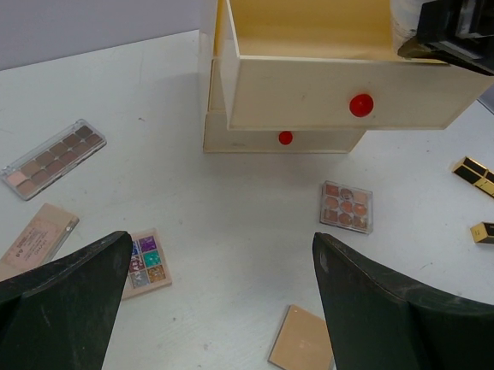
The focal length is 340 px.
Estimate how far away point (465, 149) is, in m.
0.560
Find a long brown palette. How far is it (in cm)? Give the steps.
Pixel: (53, 160)
Edge pixels: (10, 188), (94, 128)
Size in the image = √((94 - 10)² + (188 - 128)²) = 103 px
Real size ≈ 13.2 cm
Depth = focal length · real size / size in the image = 340 · 13.2 / 103 = 43.6 cm
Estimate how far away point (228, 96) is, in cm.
28.3
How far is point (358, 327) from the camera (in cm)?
9.7
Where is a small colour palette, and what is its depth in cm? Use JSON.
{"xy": [145, 262], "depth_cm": 39.1}
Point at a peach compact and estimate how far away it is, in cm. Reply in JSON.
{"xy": [305, 345], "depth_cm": 36.6}
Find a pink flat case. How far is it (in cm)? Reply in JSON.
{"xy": [32, 243], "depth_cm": 37.8}
